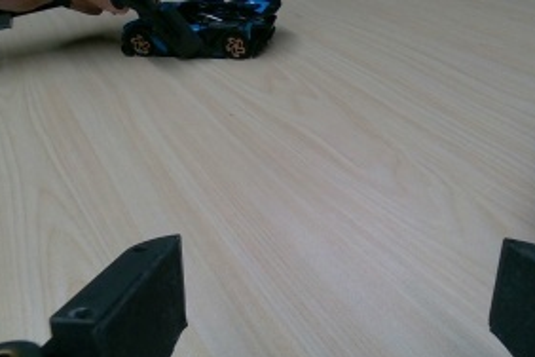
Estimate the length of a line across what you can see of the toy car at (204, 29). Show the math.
Actual size ≈ 13.0 cm
Edge pixels: (124, 29), (274, 29)
Size in the image = 274 - 124 = 150 px
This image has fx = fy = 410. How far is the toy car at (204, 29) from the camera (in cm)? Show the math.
Distance = focal length * actual size / size in the image = 410 * 13.0 / 150 = 35.5 cm
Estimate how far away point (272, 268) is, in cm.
19.1
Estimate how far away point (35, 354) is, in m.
0.061
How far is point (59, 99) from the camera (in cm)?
32.3
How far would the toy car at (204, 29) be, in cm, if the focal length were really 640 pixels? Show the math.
Distance = focal length * actual size / size in the image = 640 * 13.0 / 150 = 55.5 cm
